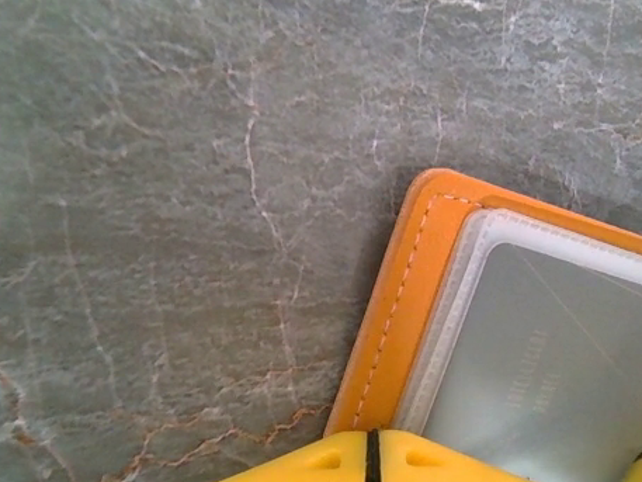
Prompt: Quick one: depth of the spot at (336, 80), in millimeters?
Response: 82

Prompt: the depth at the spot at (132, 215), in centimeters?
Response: 7.8

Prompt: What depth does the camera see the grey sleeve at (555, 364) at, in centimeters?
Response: 9.6

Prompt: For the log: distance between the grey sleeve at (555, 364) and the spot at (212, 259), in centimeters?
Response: 6.3

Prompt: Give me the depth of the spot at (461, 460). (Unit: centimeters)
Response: 7.6

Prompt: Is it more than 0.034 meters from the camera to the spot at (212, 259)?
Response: Yes.

